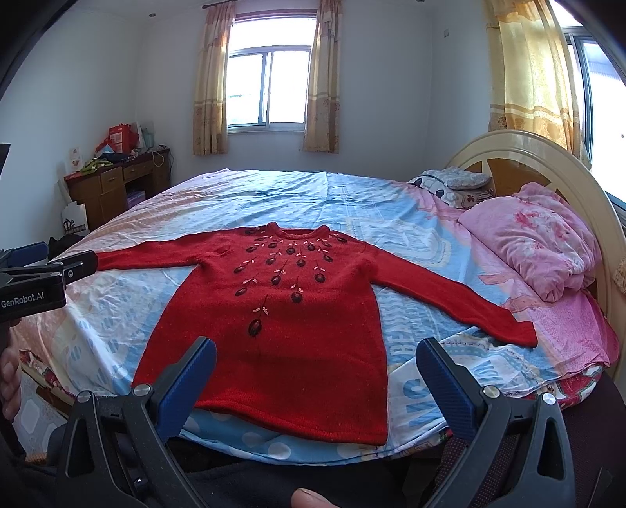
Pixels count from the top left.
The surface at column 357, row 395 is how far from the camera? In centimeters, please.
26.2

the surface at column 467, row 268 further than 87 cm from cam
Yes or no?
no

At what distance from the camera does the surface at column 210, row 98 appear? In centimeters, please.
192.3

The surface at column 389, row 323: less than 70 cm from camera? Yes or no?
yes

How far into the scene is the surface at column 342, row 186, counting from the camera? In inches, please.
49.0

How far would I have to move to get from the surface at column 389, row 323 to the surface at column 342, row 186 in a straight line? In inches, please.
39.3

